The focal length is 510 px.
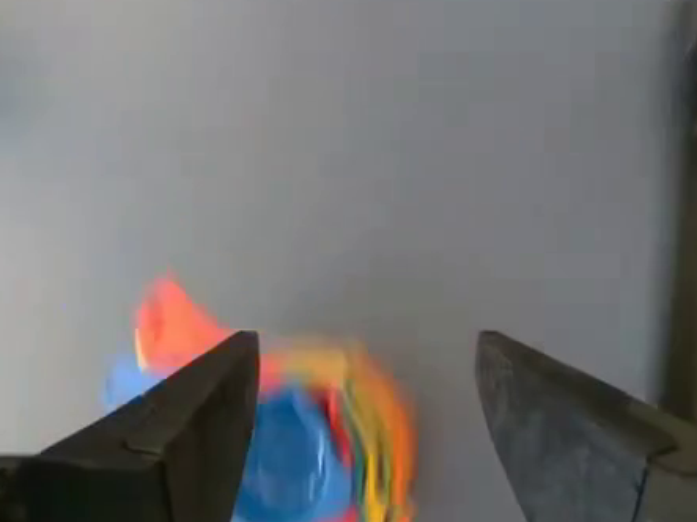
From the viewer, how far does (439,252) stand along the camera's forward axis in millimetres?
244

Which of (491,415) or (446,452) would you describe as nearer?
(491,415)

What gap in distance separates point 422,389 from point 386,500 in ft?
0.194

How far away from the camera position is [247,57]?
0.299 metres

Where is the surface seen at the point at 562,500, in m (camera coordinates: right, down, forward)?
(0.032, 0.036, 0.076)

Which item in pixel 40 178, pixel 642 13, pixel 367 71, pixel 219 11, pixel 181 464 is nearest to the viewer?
pixel 181 464

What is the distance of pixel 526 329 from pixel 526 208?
5.4 cm

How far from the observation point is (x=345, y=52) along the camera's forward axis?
278mm

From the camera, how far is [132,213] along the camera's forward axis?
31.1 centimetres

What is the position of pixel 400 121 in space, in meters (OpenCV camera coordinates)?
(0.026, -0.071, 0.261)

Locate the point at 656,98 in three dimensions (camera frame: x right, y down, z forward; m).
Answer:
(0.131, -0.069, 0.223)

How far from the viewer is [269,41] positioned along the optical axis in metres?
0.296

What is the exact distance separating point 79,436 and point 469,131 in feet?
0.736

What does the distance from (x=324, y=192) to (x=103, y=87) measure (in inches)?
7.35

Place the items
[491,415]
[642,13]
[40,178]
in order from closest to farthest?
1. [491,415]
2. [642,13]
3. [40,178]

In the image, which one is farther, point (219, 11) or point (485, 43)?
point (219, 11)

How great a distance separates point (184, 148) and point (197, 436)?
0.267 metres

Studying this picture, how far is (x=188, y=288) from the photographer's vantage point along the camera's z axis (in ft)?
0.949

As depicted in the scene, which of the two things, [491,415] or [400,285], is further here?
[400,285]

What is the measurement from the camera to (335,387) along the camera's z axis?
7.26 inches

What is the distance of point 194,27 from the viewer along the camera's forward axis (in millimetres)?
317

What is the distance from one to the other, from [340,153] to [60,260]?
0.665 ft

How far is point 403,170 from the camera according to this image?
256 mm
